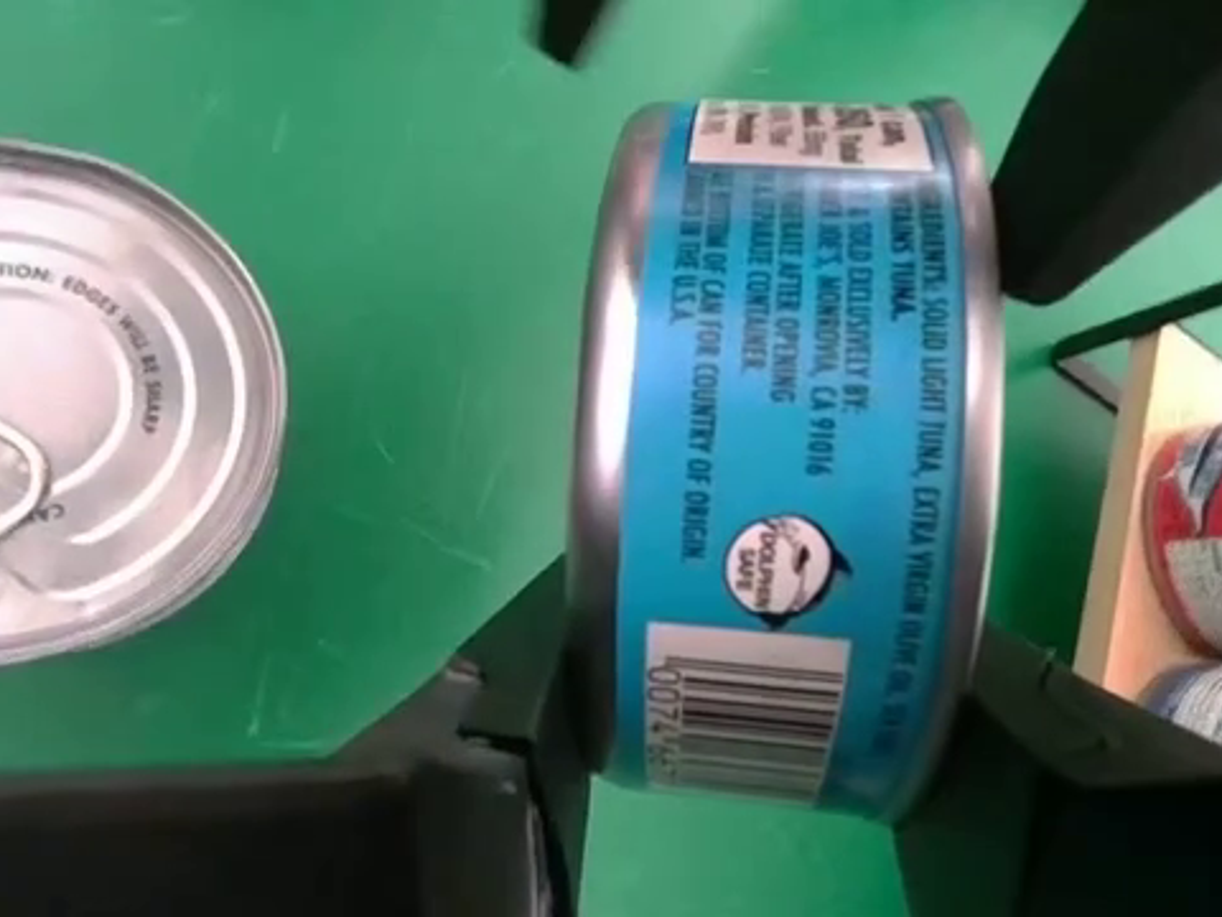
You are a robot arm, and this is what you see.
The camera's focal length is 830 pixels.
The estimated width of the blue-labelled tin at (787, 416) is 3.4 cm.
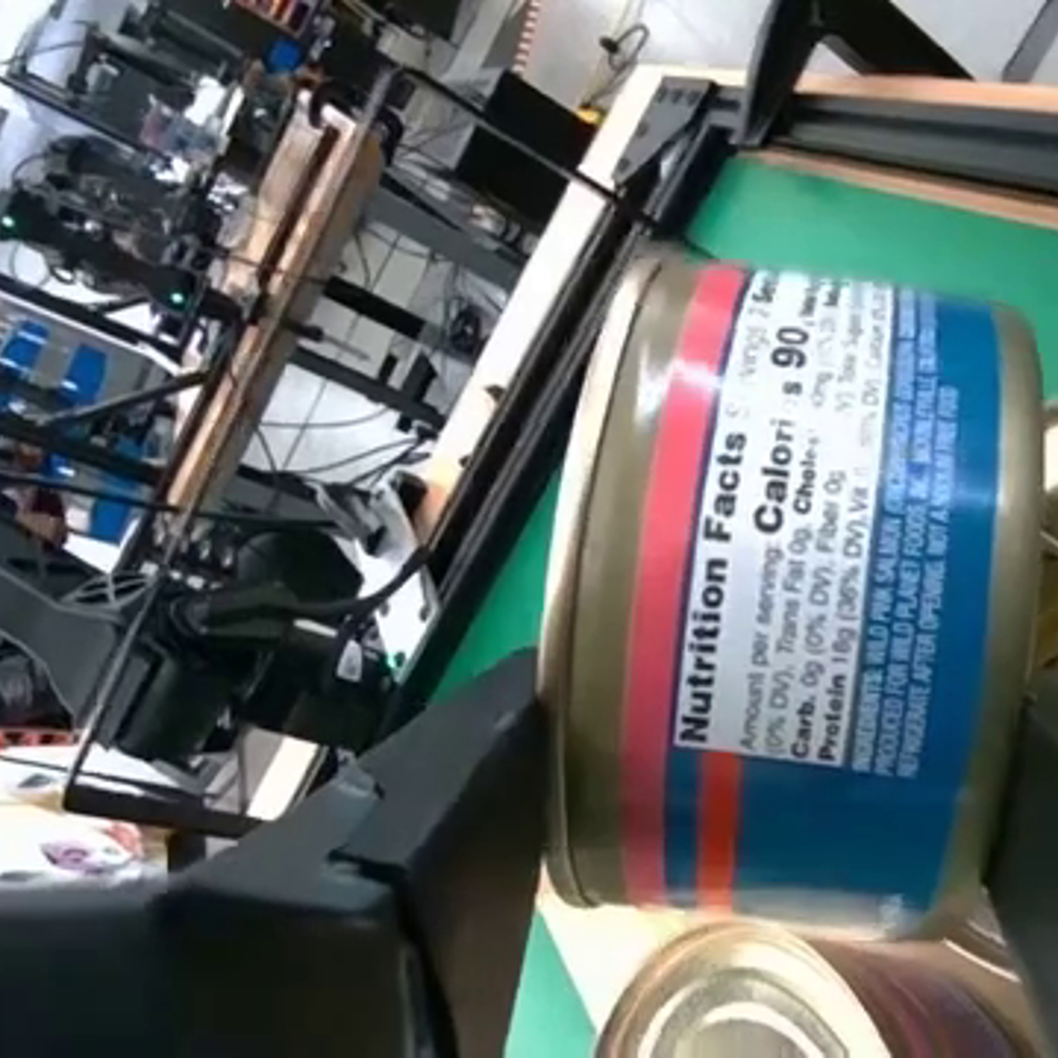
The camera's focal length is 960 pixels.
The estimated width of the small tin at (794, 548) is 4.4 cm.
